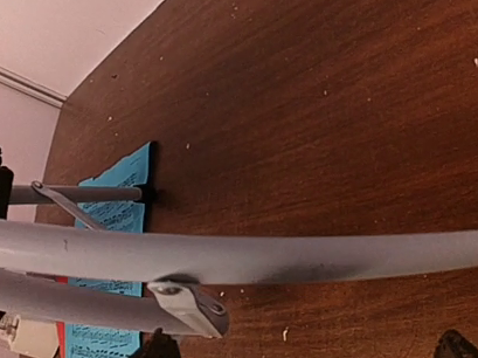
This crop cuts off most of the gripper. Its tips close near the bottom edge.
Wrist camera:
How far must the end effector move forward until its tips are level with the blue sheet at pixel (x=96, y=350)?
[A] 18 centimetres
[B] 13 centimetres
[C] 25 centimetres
A
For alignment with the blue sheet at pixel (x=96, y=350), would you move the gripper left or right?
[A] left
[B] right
A
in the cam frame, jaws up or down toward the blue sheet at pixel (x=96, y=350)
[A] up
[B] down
B
